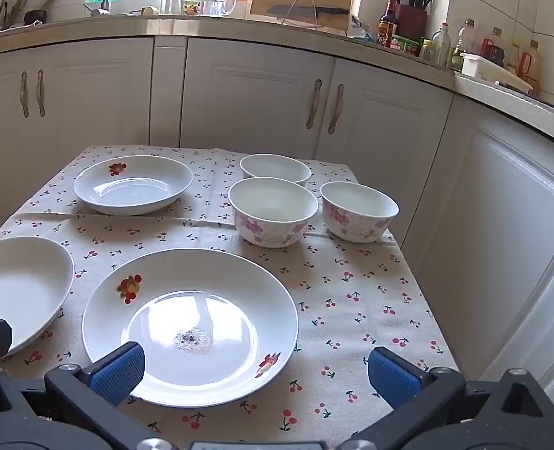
- What depth would a depth sensor at the camera report for the bowls at (273, 210), in m? Digits only.
= 0.468
- Find the depth of the surface at (199, 66). I need it in m. Digits only.
= 0.818
- How far off is the surface at (350, 62) from whoever took this picture, in m? Digits only.
= 0.836
- Is the surface at (177, 188) in excess of 0.9 m from the lens? Yes or no?
= No.
- Which of these is closer to the viewer: the surface at (301, 373) or the surface at (191, 429)?
= surface at (191, 429)
